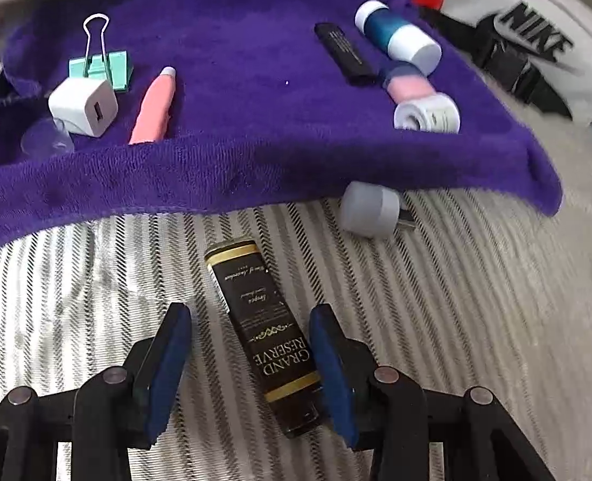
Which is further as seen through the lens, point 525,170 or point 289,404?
point 525,170

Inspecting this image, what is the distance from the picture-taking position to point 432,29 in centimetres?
22.1

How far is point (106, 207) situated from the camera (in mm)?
128

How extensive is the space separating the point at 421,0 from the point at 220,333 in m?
0.377

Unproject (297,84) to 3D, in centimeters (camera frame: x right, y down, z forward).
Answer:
(0.3, -9.9, 19.5)

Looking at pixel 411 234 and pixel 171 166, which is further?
pixel 411 234

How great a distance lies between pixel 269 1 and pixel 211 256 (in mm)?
236

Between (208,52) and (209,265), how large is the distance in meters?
0.162

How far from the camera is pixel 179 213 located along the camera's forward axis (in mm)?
142

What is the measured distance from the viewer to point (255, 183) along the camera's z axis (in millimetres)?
137

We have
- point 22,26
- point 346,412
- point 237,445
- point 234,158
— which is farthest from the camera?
point 22,26

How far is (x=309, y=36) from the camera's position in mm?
231

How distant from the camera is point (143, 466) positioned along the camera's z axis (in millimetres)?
91

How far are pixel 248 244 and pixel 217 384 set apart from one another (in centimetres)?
5.7

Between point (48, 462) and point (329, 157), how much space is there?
0.143m

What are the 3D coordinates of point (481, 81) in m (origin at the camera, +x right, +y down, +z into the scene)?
(0.139, -0.110, 0.191)

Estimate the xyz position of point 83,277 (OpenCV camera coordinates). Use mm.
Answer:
(-90, 17, 120)

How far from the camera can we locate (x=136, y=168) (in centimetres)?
11.4

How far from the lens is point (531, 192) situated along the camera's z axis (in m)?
0.183

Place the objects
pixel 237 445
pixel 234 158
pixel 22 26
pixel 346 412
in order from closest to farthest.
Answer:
pixel 346 412
pixel 237 445
pixel 234 158
pixel 22 26

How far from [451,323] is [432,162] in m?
0.078

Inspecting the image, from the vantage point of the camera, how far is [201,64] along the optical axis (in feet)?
0.629
